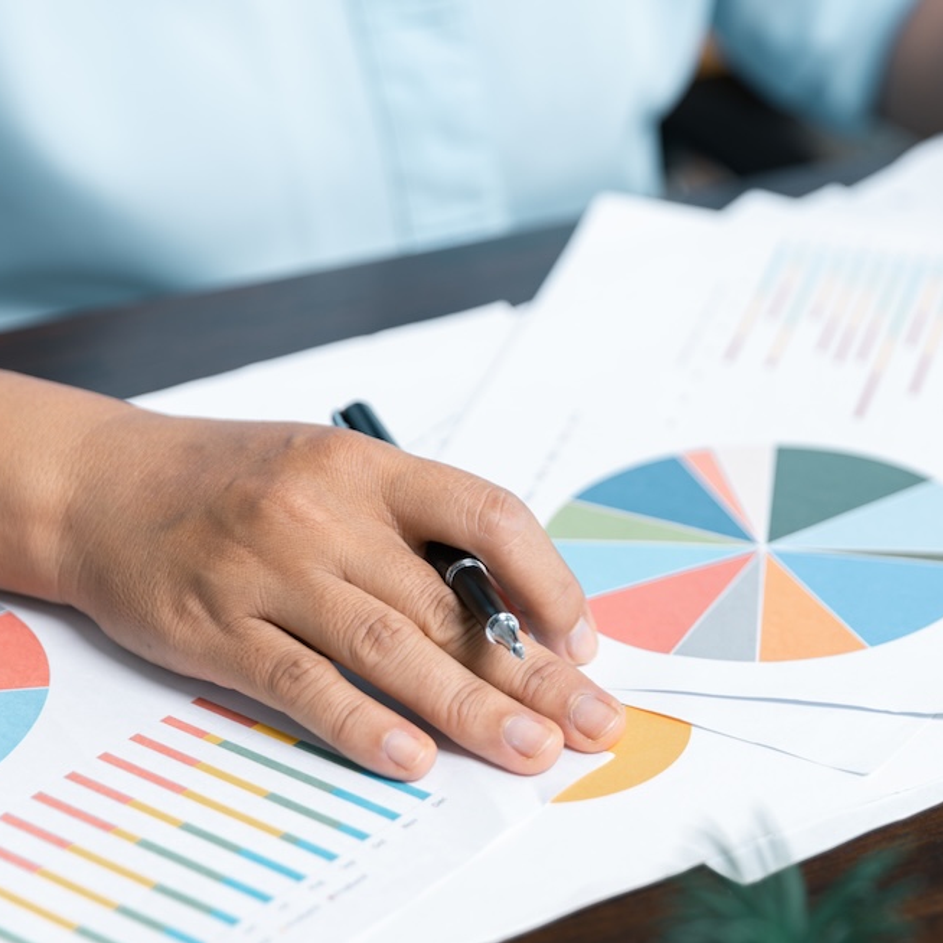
Query: Depth to the pen at pixel (449, 557), please. A rough figure will do.
Result: 27 inches
Query: What's the depth of the paper document at pixel (824, 457) in this frame? A rough figure will do.
Result: 32 inches
Query: Along the viewing direction, how far away is the spot at pixel (591, 469)? A rough figure will do.
Result: 31 inches
Query: What's the length of the vector from the pen at pixel (449, 557) to the spot at pixel (835, 707)? A rough figure will do.
Result: 5 inches
Query: More than 20 inches between the camera and the spot at pixel (835, 707)? Reply YES or NO.
Result: YES
Query: Give me the range from the camera to the spot at pixel (565, 316). A rough figure will do.
Result: 35 inches
